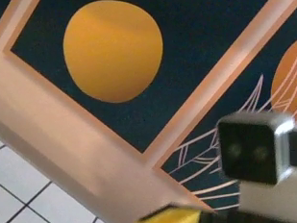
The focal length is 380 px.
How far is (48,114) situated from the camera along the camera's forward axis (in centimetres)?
72.2

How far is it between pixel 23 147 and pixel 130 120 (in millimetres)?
212

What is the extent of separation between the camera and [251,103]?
656 mm

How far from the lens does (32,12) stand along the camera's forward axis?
2.249 feet

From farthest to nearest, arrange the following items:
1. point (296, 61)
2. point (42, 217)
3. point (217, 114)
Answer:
point (217, 114) → point (296, 61) → point (42, 217)

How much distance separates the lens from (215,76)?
656 mm

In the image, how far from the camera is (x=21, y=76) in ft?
2.344

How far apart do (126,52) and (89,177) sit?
0.251 metres

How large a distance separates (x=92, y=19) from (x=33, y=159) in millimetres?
275

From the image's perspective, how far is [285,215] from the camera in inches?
8.56

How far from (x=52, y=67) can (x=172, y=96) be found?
225 millimetres

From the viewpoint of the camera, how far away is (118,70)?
0.682 meters

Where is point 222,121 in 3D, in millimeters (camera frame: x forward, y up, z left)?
(239, -7, -47)

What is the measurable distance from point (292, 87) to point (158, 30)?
244 mm

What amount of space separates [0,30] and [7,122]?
172 millimetres

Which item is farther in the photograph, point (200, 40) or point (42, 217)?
point (200, 40)

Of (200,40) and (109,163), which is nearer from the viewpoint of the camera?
(200,40)

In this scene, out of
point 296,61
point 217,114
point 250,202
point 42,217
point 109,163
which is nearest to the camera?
point 250,202

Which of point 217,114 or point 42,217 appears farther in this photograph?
point 217,114

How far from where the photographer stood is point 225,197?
70.0 centimetres

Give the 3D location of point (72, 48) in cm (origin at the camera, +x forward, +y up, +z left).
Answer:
(68.7, 11.1, 13.4)

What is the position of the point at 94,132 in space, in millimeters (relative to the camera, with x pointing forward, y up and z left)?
(715, -39, 101)

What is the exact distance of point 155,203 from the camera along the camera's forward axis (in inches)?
28.61
